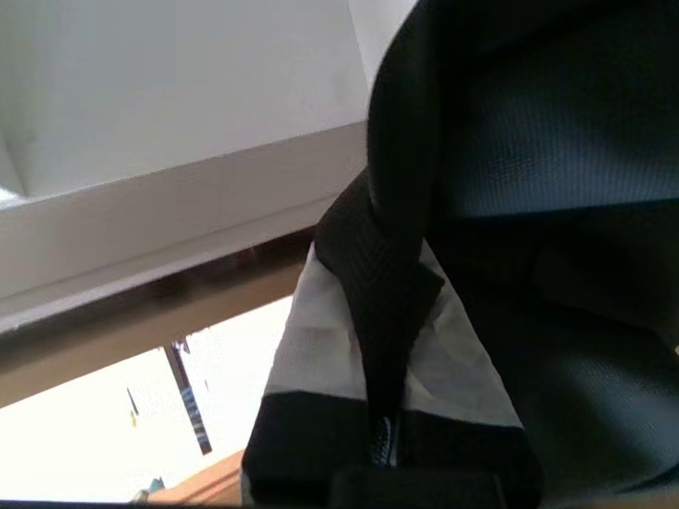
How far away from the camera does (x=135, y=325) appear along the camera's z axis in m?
0.643

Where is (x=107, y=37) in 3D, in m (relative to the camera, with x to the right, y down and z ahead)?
(-0.230, -0.214, 0.469)

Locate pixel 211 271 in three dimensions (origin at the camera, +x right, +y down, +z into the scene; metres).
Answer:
(-0.189, 0.024, 0.706)

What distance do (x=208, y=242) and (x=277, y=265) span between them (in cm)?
20.7

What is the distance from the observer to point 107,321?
0.635 metres

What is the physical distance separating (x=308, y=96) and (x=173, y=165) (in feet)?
0.603

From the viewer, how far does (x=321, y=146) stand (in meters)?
0.607

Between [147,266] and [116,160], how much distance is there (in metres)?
0.117

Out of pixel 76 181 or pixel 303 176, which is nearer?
pixel 76 181

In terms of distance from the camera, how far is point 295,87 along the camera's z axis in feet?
1.890

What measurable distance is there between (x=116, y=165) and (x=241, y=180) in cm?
13.8

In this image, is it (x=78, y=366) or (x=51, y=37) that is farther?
(x=78, y=366)

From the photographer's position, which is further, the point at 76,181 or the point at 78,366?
the point at 78,366

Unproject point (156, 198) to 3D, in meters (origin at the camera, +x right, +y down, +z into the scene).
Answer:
(-0.198, -0.061, 0.517)

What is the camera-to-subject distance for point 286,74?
569 mm

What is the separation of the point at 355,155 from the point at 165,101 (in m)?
0.246

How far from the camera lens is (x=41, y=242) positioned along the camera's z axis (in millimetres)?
468

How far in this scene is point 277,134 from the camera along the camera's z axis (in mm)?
573

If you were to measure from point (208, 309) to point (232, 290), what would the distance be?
0.046 metres

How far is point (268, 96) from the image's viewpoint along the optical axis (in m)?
0.561

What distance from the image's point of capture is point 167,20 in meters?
0.495
